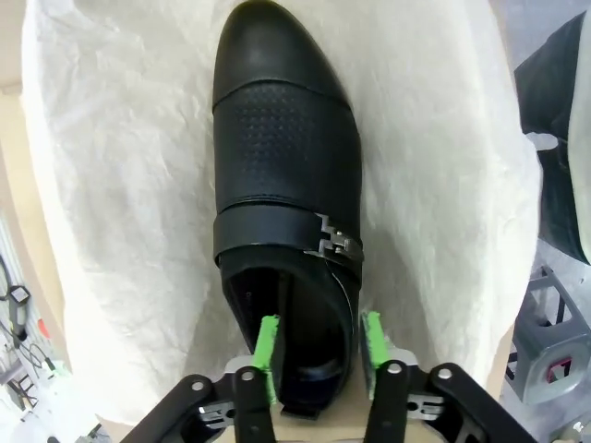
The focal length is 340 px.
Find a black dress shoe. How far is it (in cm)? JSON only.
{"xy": [288, 242], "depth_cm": 16.3}
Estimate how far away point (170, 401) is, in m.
0.09
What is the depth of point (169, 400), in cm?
8.9
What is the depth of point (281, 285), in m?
0.18
